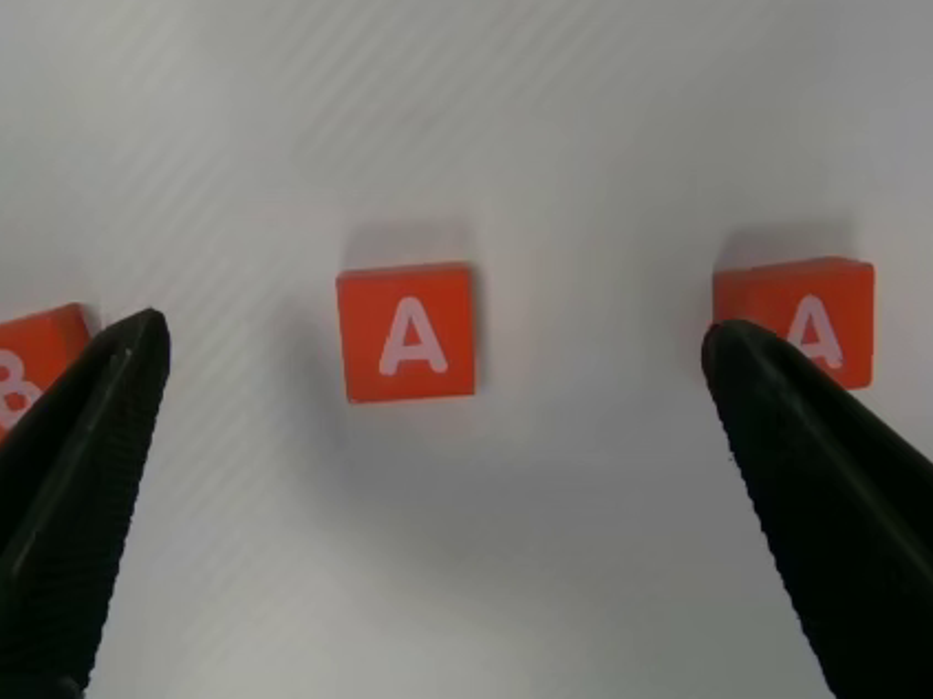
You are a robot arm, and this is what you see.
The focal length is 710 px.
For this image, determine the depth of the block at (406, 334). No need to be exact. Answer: It's roughly 0.16 m from the lens.
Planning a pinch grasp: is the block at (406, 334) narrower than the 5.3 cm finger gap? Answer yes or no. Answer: yes
